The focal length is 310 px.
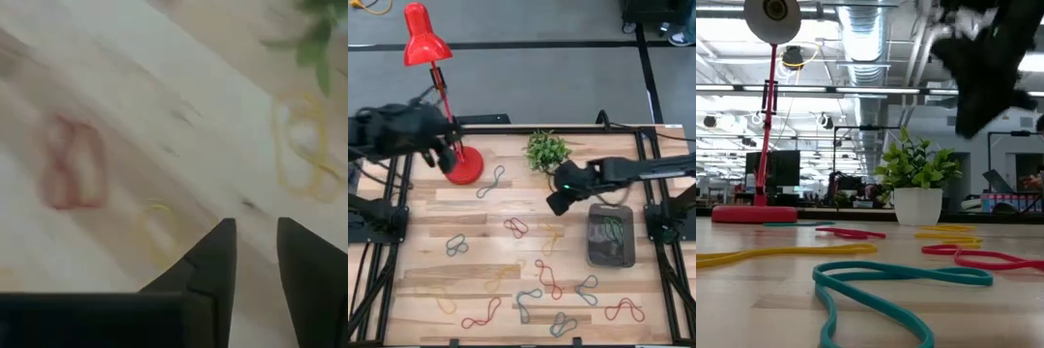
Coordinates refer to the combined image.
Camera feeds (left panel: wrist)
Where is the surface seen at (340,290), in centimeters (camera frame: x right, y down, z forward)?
(3.2, 2.3, 5.6)

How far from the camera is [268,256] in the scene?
220 mm

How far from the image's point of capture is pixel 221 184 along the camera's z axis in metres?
0.234

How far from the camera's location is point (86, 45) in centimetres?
27.9

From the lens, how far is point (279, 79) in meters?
0.225

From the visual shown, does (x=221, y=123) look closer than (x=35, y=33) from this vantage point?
Yes

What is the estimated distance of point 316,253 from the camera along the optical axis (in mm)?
72

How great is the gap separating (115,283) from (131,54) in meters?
0.184

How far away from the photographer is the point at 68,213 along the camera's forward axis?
0.273m

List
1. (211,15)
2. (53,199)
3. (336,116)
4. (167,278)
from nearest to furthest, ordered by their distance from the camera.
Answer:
(167,278)
(336,116)
(211,15)
(53,199)

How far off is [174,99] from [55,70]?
0.110 metres

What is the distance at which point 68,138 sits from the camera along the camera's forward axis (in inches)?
10.92

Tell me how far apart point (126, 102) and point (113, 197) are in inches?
3.02

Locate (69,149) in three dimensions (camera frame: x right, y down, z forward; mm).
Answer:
(-85, -20, 277)

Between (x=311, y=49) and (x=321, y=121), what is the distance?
8.3 centimetres

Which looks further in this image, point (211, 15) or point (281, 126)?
point (211, 15)

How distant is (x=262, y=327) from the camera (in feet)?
0.713
